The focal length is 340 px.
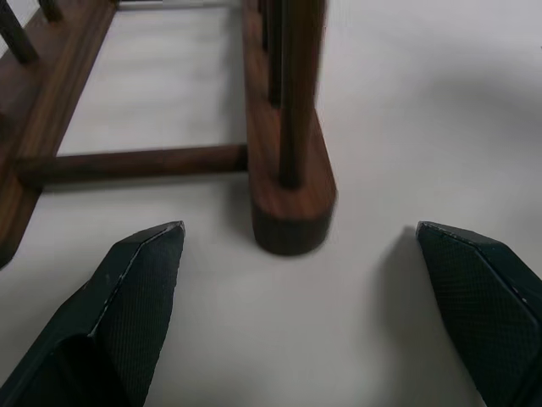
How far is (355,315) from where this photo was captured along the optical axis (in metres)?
0.089

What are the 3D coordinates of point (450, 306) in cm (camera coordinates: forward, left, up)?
(8.2, -4.5, -2.5)

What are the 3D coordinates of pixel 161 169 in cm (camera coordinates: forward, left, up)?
(11.1, 3.6, 1.2)

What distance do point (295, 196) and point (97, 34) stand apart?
16.6 cm

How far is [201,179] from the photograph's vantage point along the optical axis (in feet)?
0.386

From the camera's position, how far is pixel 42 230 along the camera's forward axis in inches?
4.18

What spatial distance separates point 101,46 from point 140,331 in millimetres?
177

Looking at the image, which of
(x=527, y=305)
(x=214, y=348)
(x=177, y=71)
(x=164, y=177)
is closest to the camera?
(x=527, y=305)

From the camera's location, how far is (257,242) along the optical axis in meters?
0.103

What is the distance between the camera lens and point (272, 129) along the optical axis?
10.7cm

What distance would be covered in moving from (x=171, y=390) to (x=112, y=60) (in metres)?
0.166

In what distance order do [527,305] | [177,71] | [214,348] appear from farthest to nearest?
[177,71] → [214,348] → [527,305]

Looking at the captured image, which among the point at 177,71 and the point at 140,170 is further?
the point at 177,71

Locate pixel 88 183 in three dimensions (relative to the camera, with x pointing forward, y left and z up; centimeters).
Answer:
(11.7, 6.5, 0.8)

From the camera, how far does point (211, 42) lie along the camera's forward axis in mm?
182

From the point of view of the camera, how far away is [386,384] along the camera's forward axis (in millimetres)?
80

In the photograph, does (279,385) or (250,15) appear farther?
(250,15)

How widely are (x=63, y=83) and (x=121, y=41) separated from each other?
0.058 meters

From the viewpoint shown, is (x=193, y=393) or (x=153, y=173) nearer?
(x=193, y=393)

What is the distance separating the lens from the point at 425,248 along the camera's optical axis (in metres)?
0.096

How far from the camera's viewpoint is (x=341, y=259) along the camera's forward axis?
9.9cm

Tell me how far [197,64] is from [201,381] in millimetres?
145

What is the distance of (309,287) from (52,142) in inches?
4.48
